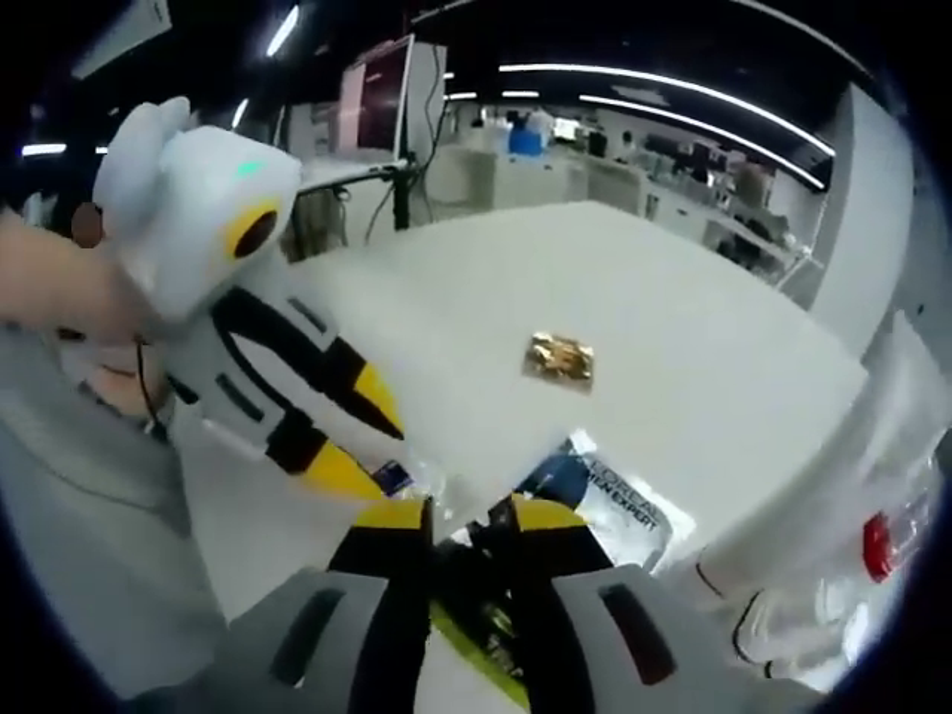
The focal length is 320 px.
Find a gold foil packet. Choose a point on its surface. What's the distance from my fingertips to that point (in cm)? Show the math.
Where the fingertips would meet: pixel (496, 488), depth ≈ 12.8 cm
Gold foil packet: pixel (560, 360), depth ≈ 28.6 cm
Forward = object depth − fingertip depth = 28.6 − 12.8 = 15.8 cm
Right of the fingertips ≈ 7.2 cm
Down from the fingertips ≈ -5.4 cm
Total distance = √(forward² + right² + down²) = √(15.8² + 7.2² + (-5.4)²) = 18.2 cm
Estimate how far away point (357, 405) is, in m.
0.157
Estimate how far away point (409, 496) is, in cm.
18.1
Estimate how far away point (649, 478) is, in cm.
19.2
